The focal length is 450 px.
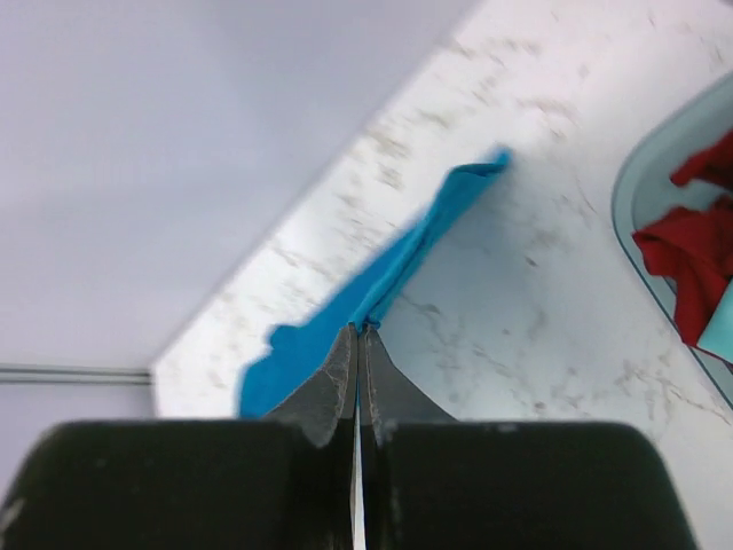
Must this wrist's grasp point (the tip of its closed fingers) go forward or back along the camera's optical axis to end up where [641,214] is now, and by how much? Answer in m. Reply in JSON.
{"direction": "forward", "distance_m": 0.213}

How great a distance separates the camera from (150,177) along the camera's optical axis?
63.6 centimetres

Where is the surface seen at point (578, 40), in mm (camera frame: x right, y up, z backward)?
(241, 264, -497)

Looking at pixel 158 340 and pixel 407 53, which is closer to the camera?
pixel 407 53

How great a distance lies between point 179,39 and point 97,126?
15.3 centimetres

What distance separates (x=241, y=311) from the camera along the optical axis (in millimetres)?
828

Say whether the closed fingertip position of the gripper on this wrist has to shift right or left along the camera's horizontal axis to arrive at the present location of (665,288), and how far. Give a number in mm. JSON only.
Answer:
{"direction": "right", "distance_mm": 230}

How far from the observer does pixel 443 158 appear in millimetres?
590

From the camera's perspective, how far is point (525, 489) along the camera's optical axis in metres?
0.03

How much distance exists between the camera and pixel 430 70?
63.6 centimetres

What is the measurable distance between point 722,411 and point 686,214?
6.38 inches

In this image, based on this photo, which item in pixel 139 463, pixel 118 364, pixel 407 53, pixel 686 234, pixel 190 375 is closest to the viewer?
pixel 139 463

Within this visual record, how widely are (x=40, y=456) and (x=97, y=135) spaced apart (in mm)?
643

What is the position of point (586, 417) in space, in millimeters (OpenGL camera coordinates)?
(210, -134, -420)

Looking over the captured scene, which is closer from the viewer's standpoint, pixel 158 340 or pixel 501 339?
pixel 501 339

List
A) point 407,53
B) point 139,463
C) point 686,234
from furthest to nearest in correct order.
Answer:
point 407,53, point 686,234, point 139,463

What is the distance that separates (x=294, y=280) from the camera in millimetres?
744

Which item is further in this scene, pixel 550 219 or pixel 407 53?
pixel 407 53

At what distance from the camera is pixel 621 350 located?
412mm

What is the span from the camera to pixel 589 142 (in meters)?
0.47

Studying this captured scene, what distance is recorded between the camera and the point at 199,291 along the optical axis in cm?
87.5

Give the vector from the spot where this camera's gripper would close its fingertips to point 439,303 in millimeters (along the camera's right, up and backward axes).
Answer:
(94, -12, -402)

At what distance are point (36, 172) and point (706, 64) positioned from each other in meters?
0.76

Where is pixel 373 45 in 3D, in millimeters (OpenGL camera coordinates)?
(13, 309, -596)

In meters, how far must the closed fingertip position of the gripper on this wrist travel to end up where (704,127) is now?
0.35

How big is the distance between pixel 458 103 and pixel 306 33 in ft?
0.70

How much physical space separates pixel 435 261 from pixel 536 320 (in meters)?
0.15
